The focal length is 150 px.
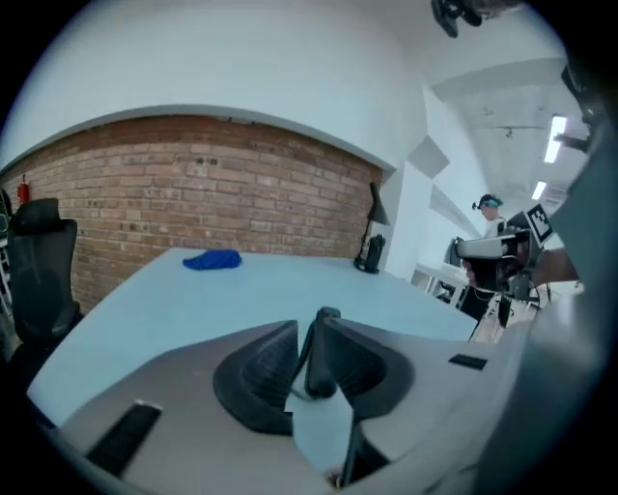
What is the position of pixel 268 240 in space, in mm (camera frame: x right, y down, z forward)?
(-214, -34, 777)

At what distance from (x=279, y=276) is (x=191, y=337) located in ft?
1.223

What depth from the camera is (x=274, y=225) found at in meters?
0.769

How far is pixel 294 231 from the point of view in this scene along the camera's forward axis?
0.817 m

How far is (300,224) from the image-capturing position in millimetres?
822

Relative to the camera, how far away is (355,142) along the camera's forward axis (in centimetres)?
66.9

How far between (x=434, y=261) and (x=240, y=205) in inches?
88.78

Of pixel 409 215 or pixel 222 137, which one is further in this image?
pixel 409 215

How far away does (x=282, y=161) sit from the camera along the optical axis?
2.284ft

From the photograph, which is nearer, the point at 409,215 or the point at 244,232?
the point at 244,232

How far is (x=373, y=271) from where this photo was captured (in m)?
0.759

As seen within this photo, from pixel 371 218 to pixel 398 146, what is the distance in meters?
0.584

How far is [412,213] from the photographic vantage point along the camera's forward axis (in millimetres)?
889

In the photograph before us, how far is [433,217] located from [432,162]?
2.906 ft

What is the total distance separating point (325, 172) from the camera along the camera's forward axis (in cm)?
79.6

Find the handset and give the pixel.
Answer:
[319, 362]

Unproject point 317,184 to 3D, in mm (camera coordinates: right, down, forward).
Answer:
(51, -357, 797)

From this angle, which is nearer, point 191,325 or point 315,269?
point 191,325
